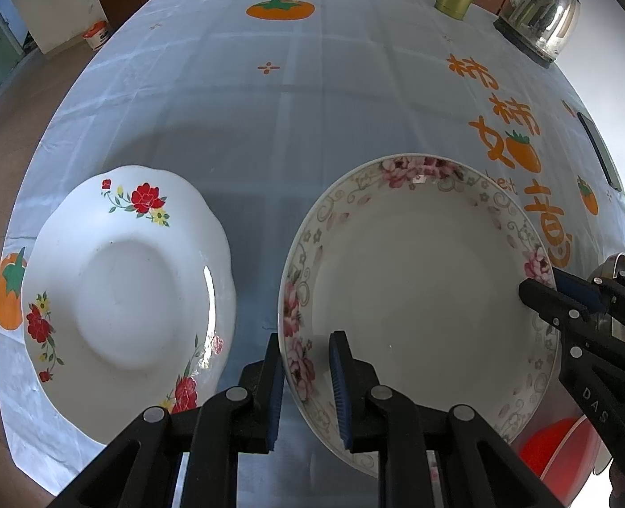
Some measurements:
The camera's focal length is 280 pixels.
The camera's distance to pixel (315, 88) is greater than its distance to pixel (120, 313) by 6.0 centimetres.
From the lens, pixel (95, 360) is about 13.3 centimetres away.
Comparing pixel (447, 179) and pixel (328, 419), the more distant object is pixel (447, 179).
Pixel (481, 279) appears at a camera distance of 14.6 centimetres.
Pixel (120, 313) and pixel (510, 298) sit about 25.6 centimetres from each other.
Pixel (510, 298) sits 14.2 centimetres from the camera.
